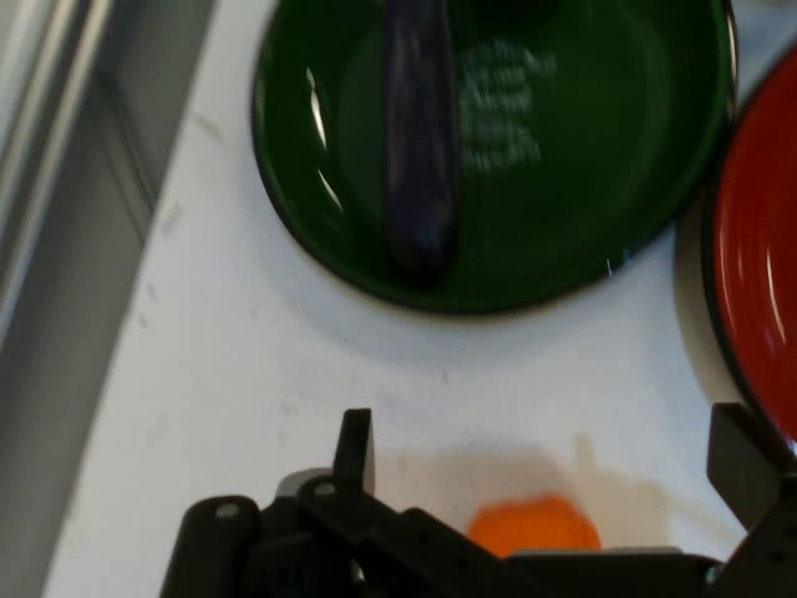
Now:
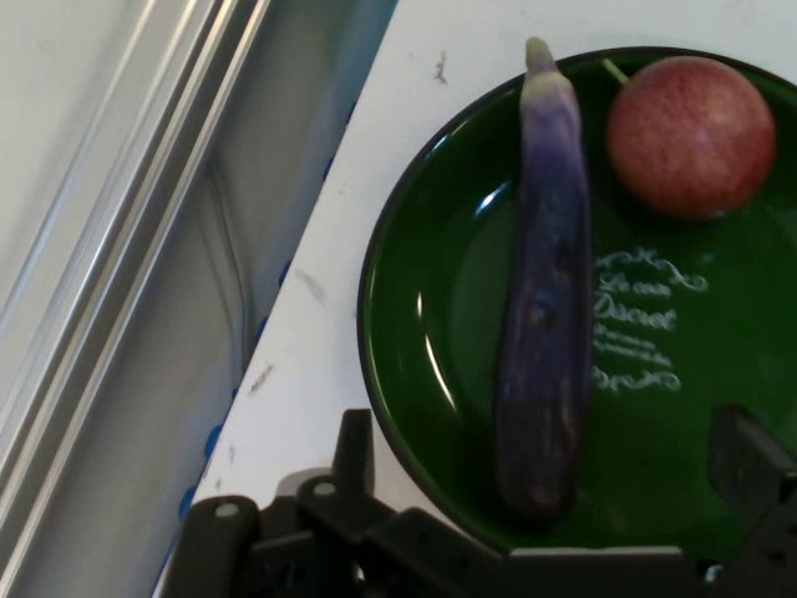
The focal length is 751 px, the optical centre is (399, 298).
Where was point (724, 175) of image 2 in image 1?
out of view
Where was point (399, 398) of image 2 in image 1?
[295, 196]
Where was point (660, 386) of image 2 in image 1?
[524, 158]
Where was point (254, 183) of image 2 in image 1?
[154, 107]
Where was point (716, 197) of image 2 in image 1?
out of view
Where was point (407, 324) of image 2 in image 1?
[297, 136]
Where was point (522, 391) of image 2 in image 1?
[398, 151]
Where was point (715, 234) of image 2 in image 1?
[557, 17]
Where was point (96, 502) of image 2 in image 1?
[32, 429]
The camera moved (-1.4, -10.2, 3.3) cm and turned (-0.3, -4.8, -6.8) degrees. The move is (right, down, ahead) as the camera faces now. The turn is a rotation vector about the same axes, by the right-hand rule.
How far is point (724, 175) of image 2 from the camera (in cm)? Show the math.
In image 1: out of view, so can't triangulate
Depth by eye ~ 29.0 cm
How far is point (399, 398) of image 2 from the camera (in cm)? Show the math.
In image 1: (295, 196)
Lens distortion: small
Corrected for the turn = (295, 196) rotated by (0.3, 4.8, 6.8) degrees = (371, 185)
Shift in y = 185 - 398 = -213 px
Pixels from centre = 185 - 298 = -113 px
Depth = (focal length * move down - pixels from centre * move ahead) / shift = (751 * (-10.2) - (-113) * 3.3) / (-213) = (-7660.2 - (-372.9)) / (-213) = -7287.3 / (-213) = 34.2 cm
